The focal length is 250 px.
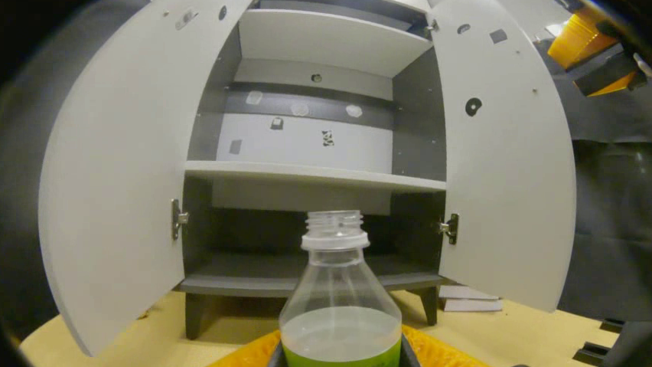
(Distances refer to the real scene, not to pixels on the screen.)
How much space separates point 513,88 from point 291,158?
50.8 cm

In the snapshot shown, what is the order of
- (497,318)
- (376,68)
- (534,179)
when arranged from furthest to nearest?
(376,68) → (497,318) → (534,179)

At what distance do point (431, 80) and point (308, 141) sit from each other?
13.90 inches

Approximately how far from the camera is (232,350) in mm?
291

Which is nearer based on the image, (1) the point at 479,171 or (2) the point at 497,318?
(1) the point at 479,171

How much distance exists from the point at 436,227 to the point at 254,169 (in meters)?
0.330

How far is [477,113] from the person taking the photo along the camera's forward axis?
0.345 m

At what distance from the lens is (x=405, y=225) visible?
54.6 cm

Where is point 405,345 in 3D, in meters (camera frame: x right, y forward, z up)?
(0.040, 0.095, -0.093)

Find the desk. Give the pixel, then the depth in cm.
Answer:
(162, 338), 27.6 cm

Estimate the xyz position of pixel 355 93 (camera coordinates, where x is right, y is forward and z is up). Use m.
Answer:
(0.081, 0.679, 0.307)

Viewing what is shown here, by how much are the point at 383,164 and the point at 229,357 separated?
64.2 centimetres

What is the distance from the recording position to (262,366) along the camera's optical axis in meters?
0.081

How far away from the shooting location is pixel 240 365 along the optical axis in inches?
3.18

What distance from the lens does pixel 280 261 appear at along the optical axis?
0.472 meters

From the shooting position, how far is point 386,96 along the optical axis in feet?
2.309

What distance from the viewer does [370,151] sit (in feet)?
2.184

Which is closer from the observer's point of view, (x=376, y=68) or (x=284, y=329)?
(x=284, y=329)

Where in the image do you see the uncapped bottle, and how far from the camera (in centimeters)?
(341, 346), 7.7 centimeters
